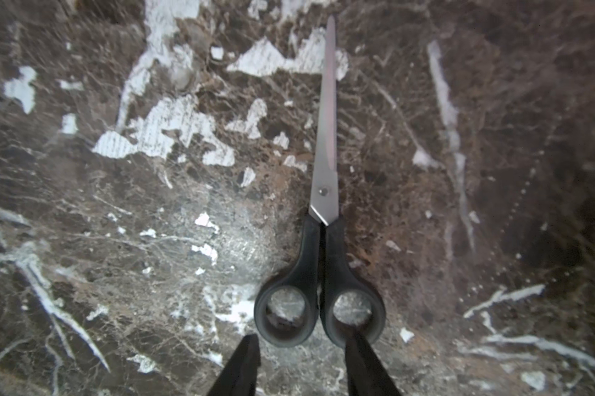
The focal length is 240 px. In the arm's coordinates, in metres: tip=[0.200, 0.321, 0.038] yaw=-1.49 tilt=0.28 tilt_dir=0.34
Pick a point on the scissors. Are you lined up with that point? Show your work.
Scissors: pixel (320, 270)
Going straight down, the gripper lands at: (302, 312)
Gap right in the image ≈ 0.009 m
Gap up in the image ≈ 0.020 m
Image right, in the arm's axes = (cos(yaw), sin(yaw)) = (cos(-1.49), sin(-1.49)) = (0.081, -0.997)
Image up, in the arm's axes = (-sin(yaw), cos(yaw)) = (0.997, 0.081)
Move = gap right * image right + gap up * image up = 0.009 * (0.081, -0.997) + 0.020 * (0.997, 0.081) = (0.021, -0.007) m
Target = tip + move = (0.200, 0.321) + (0.021, -0.007) = (0.221, 0.314) m
Distance to move = sqrt(0.021^2 + (-0.007)^2) = 0.022 m
Lined up (within 0.02 m)? 0.022 >= 0.02, so no
